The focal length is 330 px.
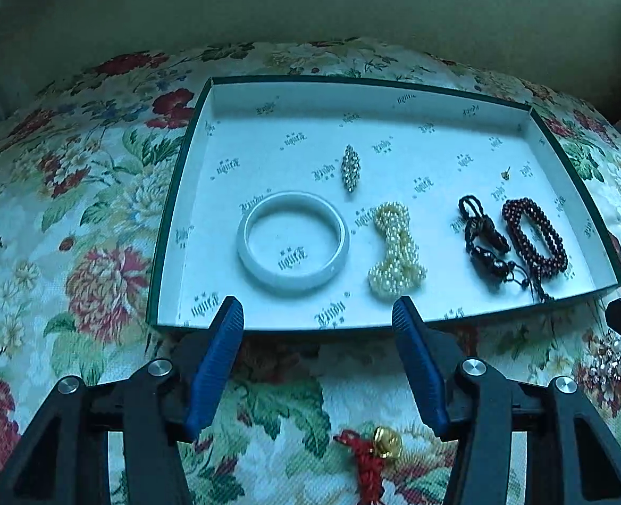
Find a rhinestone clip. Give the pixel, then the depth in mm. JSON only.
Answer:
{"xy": [350, 166], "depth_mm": 231}

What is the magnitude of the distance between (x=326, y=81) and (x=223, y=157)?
109mm

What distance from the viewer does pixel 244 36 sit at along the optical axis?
0.40 metres

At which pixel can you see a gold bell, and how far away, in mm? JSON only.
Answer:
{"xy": [372, 460], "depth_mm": 137}

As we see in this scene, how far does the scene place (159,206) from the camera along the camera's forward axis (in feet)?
0.70

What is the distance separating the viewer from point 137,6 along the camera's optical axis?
325 millimetres

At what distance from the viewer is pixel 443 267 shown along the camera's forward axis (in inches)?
7.98

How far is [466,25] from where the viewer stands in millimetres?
394

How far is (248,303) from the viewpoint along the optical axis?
18.4 centimetres

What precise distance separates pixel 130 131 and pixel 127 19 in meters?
0.27

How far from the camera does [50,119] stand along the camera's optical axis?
0.28 meters

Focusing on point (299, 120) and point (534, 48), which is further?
point (534, 48)

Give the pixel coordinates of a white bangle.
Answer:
[294,240]

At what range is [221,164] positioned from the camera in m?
0.23

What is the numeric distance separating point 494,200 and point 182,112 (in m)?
0.30

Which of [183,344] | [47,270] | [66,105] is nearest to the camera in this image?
[183,344]

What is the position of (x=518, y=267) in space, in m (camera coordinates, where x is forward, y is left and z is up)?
(0.205, -0.151, -0.014)

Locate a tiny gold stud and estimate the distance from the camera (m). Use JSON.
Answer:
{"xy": [506, 173], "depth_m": 0.249}

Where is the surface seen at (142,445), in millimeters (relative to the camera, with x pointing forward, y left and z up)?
(53, 35, -41)

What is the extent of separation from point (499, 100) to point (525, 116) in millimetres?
42

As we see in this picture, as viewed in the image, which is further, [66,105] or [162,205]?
[66,105]

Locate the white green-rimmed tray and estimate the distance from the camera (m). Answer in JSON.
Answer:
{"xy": [170, 220], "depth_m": 0.176}
